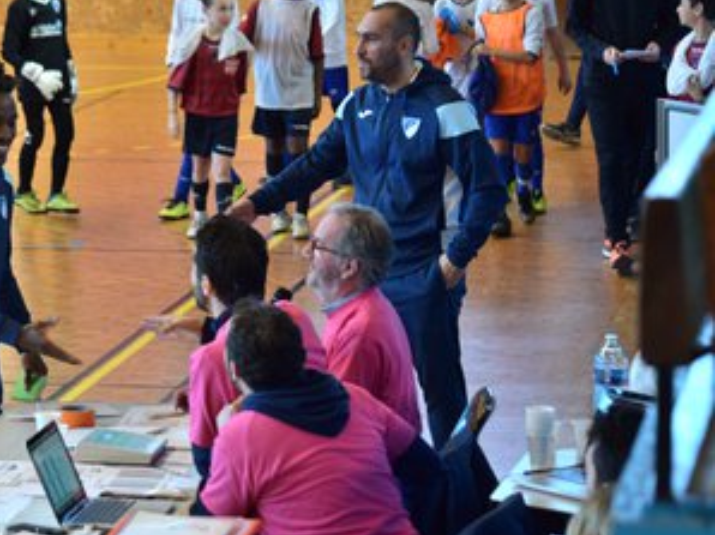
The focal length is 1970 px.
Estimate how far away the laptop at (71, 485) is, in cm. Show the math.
Endpoints: (26, 441), (110, 527)
Real size ≈ 33.2 cm
Apparent size = √((110 − 26)² + (527 − 441)²) = 120 px
Depth = focal length × real size ÷ apparent size = 1970 × 33.2 ÷ 120 = 545.0 cm
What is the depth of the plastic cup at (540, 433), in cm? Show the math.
Endpoints: (540, 404), (540, 470)
Real size ≈ 19.2 cm
Apparent size = 470 − 404 = 66 px
Depth = focal length × real size ÷ apparent size = 1970 × 19.2 ÷ 66 = 573.1 cm
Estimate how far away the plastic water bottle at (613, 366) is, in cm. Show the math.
Endpoints: (607, 332), (607, 406)
Real size ≈ 23.9 cm
Apparent size = 406 − 332 = 74 px
Depth = focal length × real size ÷ apparent size = 1970 × 23.9 ÷ 74 = 636.3 cm
